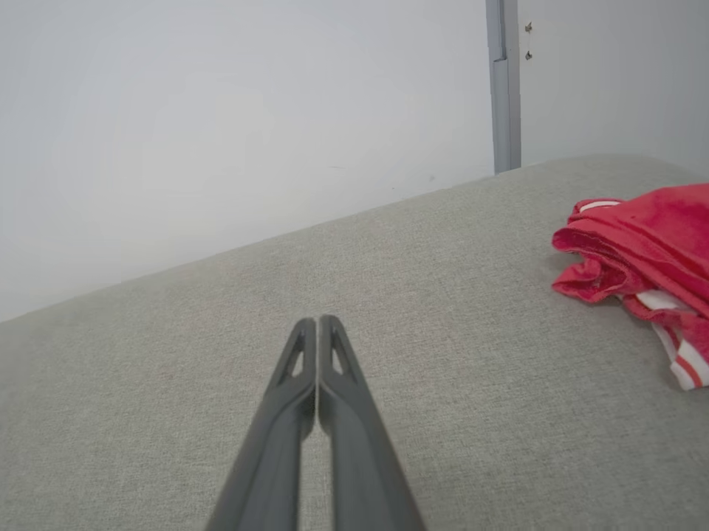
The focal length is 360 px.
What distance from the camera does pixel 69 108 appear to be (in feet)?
1.562

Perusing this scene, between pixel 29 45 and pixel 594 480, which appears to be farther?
pixel 29 45

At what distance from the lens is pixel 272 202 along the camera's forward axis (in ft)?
1.999

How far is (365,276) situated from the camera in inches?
13.03

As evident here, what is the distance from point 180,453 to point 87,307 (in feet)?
1.108

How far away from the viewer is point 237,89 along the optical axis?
1.689 ft

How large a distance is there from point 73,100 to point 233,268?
0.362 meters

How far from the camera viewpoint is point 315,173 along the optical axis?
23.56 inches

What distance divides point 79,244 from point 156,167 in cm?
20.6

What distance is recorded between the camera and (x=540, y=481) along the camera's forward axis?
182mm

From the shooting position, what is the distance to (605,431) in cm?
19.3

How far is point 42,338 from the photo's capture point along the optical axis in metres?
0.413

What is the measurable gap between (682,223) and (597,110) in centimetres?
48.7

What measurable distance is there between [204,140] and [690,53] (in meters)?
0.770

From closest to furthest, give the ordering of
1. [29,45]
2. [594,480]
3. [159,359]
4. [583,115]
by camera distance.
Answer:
[594,480]
[159,359]
[29,45]
[583,115]

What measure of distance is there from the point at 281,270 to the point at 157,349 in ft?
0.464

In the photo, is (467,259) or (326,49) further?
(326,49)

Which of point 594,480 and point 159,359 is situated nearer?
point 594,480

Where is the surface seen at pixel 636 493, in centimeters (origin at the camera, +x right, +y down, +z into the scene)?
(12.4, 10.0, 17.0)

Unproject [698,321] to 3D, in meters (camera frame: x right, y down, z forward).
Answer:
(0.165, 0.027, 0.191)

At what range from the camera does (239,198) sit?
0.596 m

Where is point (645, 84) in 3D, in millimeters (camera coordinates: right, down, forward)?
(461, -289, 619)

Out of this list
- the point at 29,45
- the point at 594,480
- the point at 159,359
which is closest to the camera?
the point at 594,480
